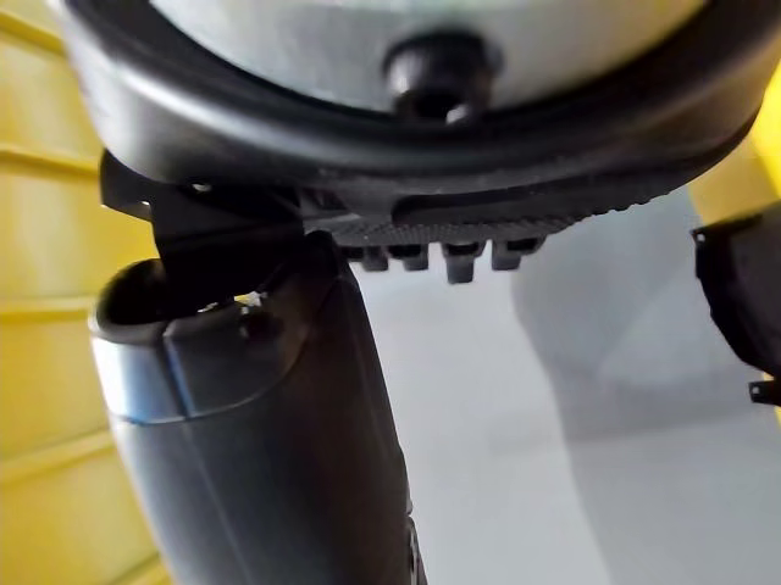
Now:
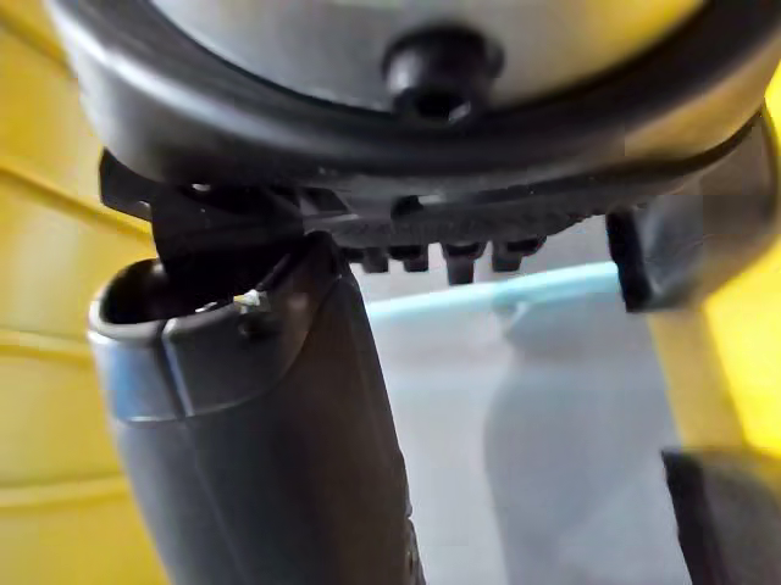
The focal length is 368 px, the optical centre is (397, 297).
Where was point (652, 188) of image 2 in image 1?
on the gripper
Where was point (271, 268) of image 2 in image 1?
on the gripper
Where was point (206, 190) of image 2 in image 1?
on the gripper
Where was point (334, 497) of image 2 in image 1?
on the gripper
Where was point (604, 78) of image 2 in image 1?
on the gripper
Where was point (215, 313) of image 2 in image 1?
on the gripper
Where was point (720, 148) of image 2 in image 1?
on the gripper
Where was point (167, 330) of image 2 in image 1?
on the gripper
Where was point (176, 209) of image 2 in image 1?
on the gripper
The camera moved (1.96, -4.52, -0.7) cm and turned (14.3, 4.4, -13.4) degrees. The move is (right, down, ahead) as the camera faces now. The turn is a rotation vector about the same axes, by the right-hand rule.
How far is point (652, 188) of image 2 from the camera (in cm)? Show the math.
In image 1: it moves with the camera, so can't triangulate
Depth by eye ≈ 6.3 cm
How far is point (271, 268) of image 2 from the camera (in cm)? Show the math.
In image 1: it moves with the camera, so can't triangulate
Depth by eye ≈ 7.4 cm
